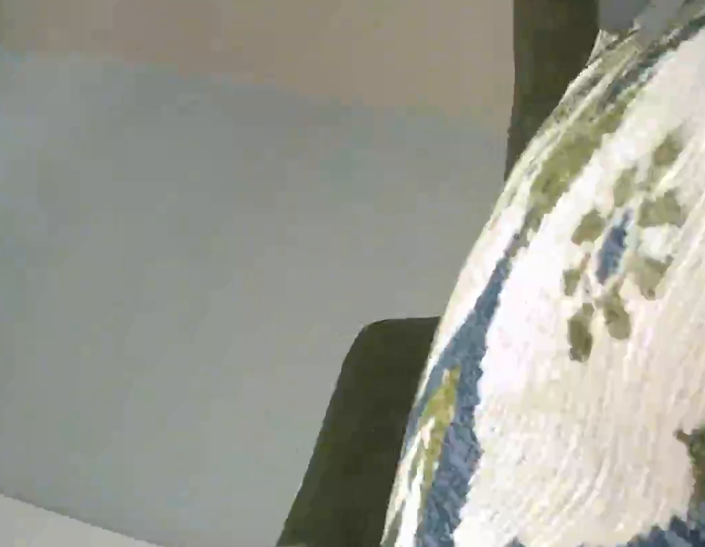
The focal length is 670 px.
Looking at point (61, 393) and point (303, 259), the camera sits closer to point (61, 393).
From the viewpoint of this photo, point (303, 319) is 1.30 m away.
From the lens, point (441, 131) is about 1.71 m away.
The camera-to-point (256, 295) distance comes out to 1.34 m.
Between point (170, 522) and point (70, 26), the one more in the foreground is point (170, 522).
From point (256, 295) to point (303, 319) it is 0.11 m.
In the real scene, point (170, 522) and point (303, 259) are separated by 0.59 m, point to point.
